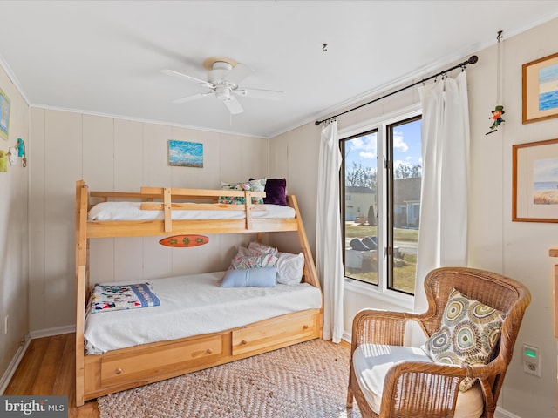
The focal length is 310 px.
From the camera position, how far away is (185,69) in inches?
92.8

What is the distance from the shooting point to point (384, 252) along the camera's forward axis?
2812 mm

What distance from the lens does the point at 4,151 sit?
2.38 meters

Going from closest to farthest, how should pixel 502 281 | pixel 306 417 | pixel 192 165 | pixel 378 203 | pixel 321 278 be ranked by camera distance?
1. pixel 502 281
2. pixel 306 417
3. pixel 378 203
4. pixel 321 278
5. pixel 192 165

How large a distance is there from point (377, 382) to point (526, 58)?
79.8 inches

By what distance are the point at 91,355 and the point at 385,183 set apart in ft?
8.79

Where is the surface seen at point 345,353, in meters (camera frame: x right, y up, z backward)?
(0.62, -1.34, -2.88)

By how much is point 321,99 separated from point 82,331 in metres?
2.77

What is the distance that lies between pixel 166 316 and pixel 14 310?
1447 mm

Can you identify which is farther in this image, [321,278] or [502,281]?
[321,278]

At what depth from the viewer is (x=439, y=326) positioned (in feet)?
6.35

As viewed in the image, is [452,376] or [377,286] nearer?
[452,376]

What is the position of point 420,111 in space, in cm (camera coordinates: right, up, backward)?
(112, 77, -245)

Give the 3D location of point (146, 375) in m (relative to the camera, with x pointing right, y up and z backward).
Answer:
(-1.01, -1.28, -2.38)

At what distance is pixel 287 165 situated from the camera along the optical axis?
4.11 m

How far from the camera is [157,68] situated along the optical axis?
235cm

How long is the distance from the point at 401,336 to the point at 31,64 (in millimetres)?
3251

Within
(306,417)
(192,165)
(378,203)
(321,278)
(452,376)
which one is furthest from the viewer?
(192,165)

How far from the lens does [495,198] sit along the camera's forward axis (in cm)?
196

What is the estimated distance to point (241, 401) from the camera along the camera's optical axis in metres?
2.18

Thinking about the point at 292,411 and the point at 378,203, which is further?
the point at 378,203

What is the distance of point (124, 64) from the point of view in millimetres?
2273

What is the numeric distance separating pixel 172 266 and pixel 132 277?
0.46 m
